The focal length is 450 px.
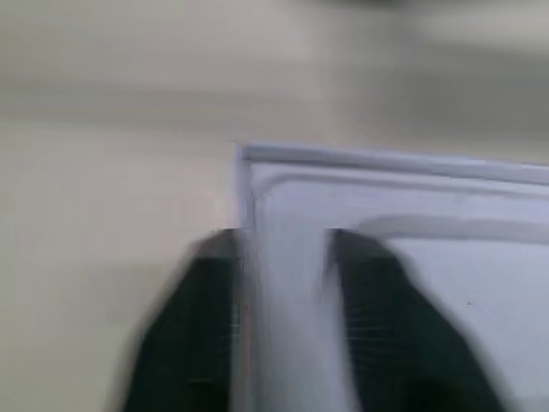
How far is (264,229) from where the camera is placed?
11.6 cm

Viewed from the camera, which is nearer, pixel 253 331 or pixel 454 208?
pixel 253 331

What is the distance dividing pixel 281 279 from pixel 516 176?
0.09 metres

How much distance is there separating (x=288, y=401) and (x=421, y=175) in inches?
3.12

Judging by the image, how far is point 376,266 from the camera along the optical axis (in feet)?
0.27

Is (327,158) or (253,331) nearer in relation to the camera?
(253,331)

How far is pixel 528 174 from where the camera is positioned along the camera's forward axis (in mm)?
146

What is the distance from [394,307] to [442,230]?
0.204 ft

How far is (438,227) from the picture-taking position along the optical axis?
128mm

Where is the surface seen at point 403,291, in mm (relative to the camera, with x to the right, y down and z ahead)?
(21, 14, 76)

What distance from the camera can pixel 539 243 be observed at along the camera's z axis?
5.22 inches

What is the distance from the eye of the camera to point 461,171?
139 mm

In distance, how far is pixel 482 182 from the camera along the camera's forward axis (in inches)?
5.49

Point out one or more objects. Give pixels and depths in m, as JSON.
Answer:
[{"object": "box wall", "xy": [421, 169], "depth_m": 0.136}]

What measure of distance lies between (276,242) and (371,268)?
0.121ft

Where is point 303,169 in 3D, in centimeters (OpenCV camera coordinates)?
(0.8, -1.0, 13.1)

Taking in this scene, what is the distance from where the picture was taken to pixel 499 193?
13.9 centimetres
